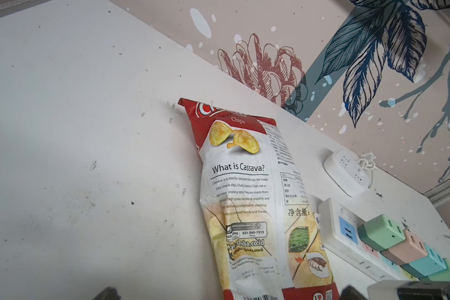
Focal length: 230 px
- Measuring sideways from the white power strip at x=341, y=223, which edge of the frame, left or right, could a ruler reach only in the longest distance?
Options: left | right
- left
- To set a sponge in the opposite half of the image from the white power strip at x=341, y=223, should the robot put it in the left or right half?
Options: right | left
- left
